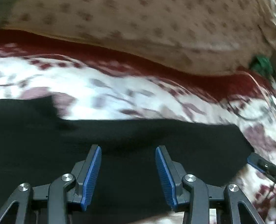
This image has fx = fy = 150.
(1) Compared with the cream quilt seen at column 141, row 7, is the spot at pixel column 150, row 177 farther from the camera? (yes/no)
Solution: no
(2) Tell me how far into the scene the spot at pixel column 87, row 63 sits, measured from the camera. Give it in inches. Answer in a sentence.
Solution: Along the camera's viewing axis, the spot at pixel column 87, row 63 is 11.4 inches out.
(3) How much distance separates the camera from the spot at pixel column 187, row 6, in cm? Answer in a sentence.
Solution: From the lens, the spot at pixel column 187, row 6 is about 38.6 centimetres away.
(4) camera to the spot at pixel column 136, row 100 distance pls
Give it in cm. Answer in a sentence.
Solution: The spot at pixel column 136, row 100 sits 25.8 centimetres from the camera.
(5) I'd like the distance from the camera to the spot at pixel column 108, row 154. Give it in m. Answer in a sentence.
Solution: Measured from the camera, the spot at pixel column 108, row 154 is 0.159 metres away.
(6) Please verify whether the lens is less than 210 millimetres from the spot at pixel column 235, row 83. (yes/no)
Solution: no
